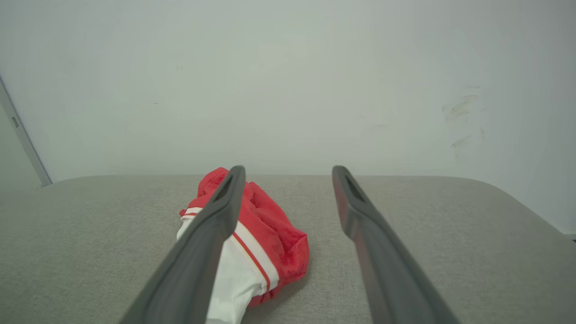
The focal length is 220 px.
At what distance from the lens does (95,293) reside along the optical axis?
0.790 feet

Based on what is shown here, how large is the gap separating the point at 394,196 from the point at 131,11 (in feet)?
2.595

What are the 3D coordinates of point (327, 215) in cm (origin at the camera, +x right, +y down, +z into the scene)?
(6.5, 8.8, 34.3)

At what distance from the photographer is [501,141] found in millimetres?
553

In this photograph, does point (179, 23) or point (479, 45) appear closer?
point (479, 45)

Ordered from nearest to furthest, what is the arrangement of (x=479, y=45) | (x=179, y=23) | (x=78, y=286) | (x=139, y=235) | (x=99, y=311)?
(x=99, y=311)
(x=78, y=286)
(x=139, y=235)
(x=479, y=45)
(x=179, y=23)

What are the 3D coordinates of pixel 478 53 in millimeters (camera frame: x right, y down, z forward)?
(446, -246, 488)

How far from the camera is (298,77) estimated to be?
57.0 cm

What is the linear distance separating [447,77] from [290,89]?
0.386 meters

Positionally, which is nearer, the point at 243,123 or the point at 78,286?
the point at 78,286

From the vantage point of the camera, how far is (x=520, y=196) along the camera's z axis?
0.600 metres

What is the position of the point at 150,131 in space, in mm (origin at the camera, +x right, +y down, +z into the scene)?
(-438, -92, 698)

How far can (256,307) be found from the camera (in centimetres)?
22.0

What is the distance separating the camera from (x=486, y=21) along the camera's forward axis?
1.513 feet

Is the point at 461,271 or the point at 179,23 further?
the point at 179,23

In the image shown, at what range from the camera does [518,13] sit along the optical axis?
1.454 feet

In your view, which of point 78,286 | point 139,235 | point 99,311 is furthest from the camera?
point 139,235

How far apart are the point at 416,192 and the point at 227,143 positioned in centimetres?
51.3

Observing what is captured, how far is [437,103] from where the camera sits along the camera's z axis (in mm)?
543

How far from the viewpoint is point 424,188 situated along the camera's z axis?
0.412 metres

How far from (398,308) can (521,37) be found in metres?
0.720

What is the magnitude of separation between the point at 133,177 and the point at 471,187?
2.535ft

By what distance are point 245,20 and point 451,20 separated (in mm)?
478
